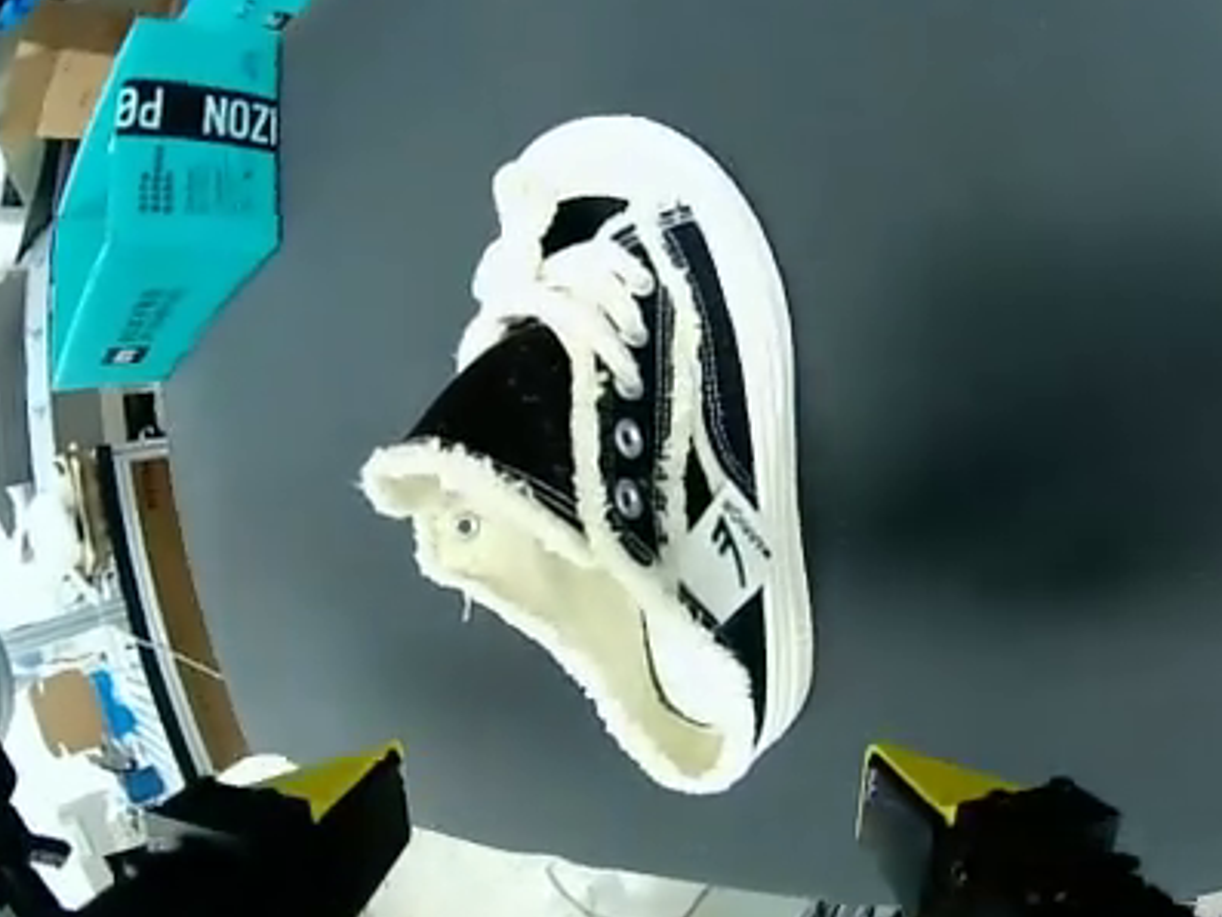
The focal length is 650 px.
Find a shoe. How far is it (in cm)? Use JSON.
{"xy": [592, 484], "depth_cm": 16.7}
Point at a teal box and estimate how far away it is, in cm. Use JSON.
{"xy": [167, 216], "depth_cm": 33.6}
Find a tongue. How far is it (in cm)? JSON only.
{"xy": [503, 413], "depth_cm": 16.6}
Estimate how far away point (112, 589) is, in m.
0.990
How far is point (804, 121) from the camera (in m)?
0.213
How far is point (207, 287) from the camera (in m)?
0.436
